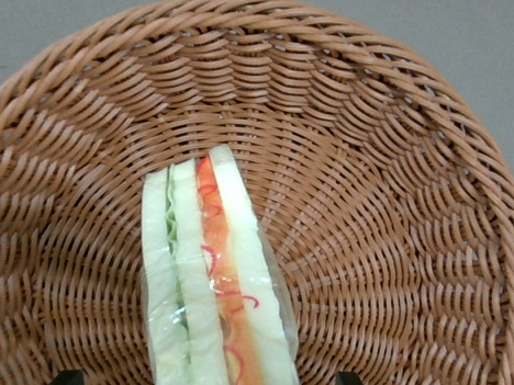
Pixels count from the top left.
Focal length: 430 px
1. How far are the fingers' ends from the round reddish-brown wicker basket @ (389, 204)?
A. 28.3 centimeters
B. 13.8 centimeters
B
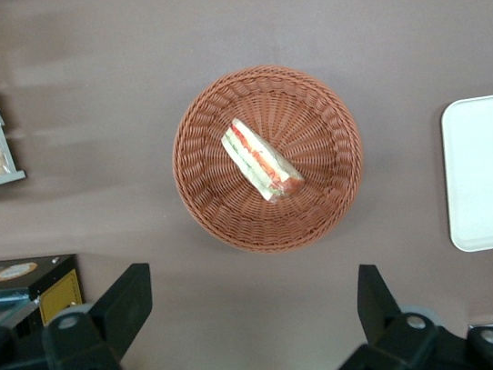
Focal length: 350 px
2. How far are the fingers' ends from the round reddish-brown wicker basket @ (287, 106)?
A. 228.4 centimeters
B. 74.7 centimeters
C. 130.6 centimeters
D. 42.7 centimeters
D
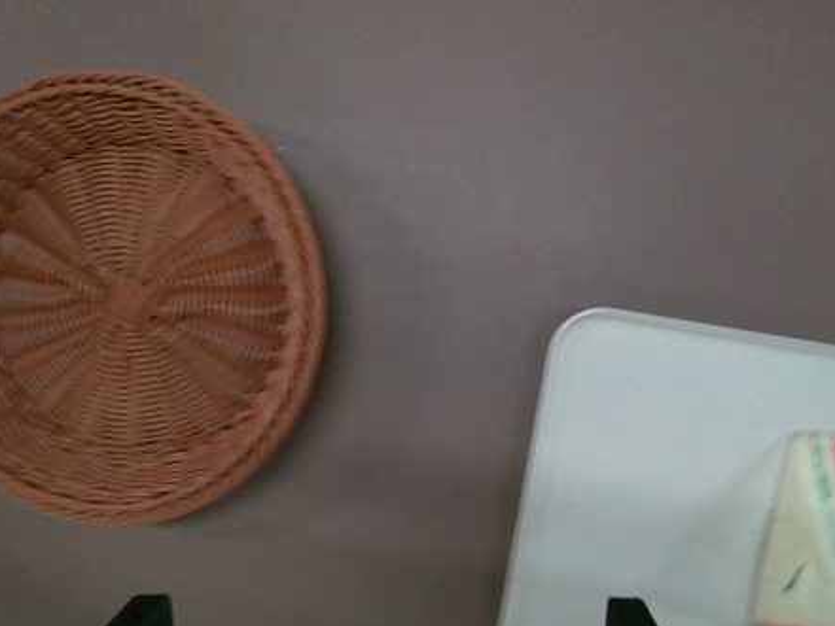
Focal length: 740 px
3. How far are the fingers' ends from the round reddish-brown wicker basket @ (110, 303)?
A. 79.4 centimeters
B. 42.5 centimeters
B
